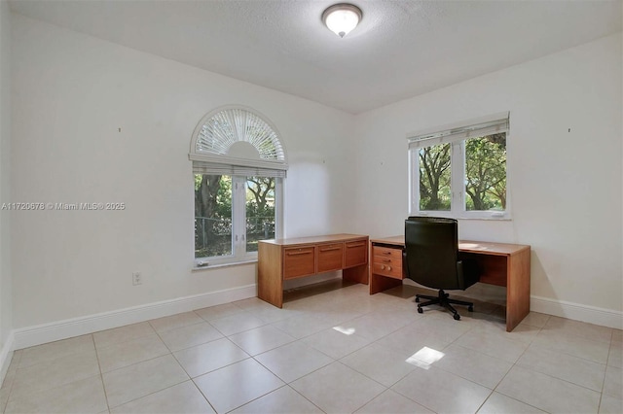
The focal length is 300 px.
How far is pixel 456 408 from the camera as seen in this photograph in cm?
164

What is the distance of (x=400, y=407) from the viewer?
1.65 meters

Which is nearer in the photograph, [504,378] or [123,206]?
[504,378]

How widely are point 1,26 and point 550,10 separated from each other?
4026 millimetres

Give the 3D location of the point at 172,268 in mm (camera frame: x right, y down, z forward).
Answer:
(-1458, 650, 3133)

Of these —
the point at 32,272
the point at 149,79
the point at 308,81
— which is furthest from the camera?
the point at 308,81

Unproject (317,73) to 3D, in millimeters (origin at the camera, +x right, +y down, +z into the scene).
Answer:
(72, -1532, 3412)

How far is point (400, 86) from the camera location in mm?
3799

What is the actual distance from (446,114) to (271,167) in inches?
92.4

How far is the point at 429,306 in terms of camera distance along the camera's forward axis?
3338mm

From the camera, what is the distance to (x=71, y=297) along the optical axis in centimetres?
259

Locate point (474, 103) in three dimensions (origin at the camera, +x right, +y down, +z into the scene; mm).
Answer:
(1944, -1236, 3553)

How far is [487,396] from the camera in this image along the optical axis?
5.76ft

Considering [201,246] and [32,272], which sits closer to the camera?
[32,272]

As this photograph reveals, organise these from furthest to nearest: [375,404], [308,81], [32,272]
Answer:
[308,81]
[32,272]
[375,404]

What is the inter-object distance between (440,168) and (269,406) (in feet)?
11.2

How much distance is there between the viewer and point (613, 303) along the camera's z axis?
2.71 m

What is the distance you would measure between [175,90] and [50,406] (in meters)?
2.78

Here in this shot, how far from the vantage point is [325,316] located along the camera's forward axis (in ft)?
10.00

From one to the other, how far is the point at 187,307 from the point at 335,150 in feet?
9.92

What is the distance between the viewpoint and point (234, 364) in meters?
2.10

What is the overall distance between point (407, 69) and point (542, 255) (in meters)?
2.44
